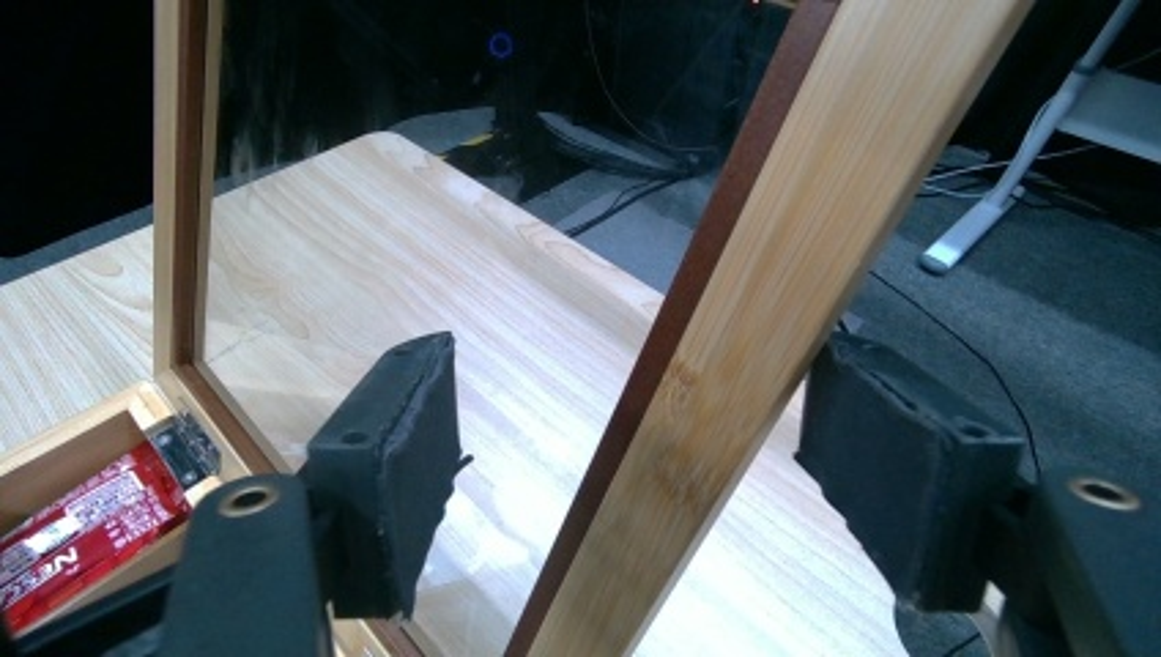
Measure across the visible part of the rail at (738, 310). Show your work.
True span ~ 2.4 cm
Endpoints: (677, 273), (813, 356)
Span in pixels = sqrt((813 - 677)**2 + (356 - 273)**2) = 159 px
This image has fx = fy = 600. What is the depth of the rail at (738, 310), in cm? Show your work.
Distance = focal length * true span / span in pixels = 600 * 2.4 / 159 = 9.1 cm
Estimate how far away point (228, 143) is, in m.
0.19
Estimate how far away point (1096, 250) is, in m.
1.52
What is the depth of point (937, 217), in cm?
159.6
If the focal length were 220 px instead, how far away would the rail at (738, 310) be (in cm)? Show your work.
Distance = focal length * true span / span in pixels = 220 * 2.4 / 159 = 3.3 cm
